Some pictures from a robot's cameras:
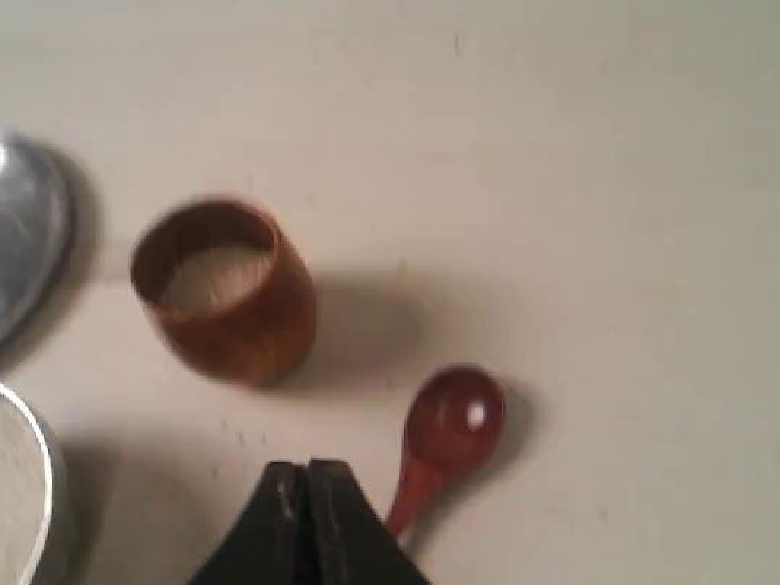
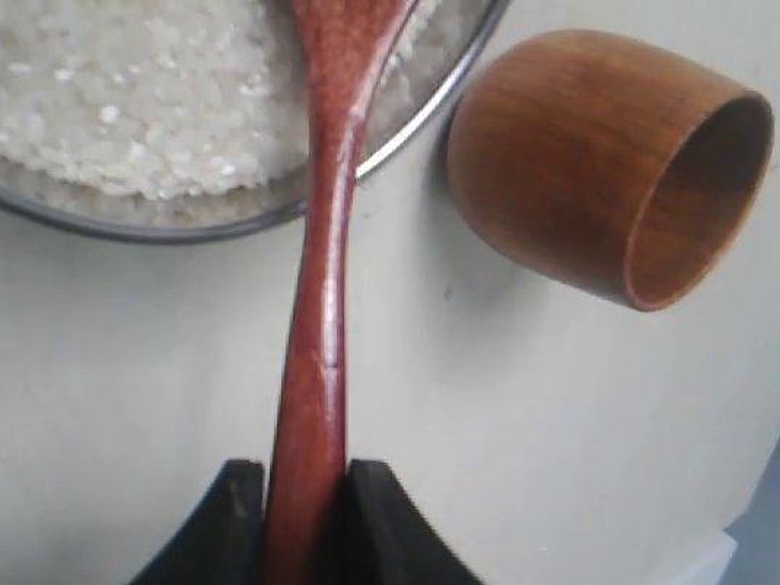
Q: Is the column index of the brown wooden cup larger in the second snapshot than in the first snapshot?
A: yes
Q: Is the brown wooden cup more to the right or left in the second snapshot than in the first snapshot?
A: right
